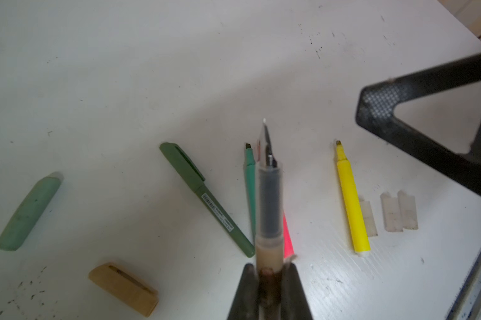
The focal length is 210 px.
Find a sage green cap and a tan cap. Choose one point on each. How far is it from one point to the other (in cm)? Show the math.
Sage green cap: at (29, 212), depth: about 17.3 cm
Tan cap: at (124, 289), depth: about 17.0 cm
Difference across the image: about 9.8 cm
Depth difference = 17.3 - 17.0 = 0.3 cm
Total distance = sqrt(difference across the image^2 + depth difference^2) = sqrt(9.8^2 + 0.3^2) = 9.8 cm
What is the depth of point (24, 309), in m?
0.161
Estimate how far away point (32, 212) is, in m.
0.174
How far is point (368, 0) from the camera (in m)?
0.382
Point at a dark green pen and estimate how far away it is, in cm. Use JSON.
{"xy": [206, 199], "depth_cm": 20.4}
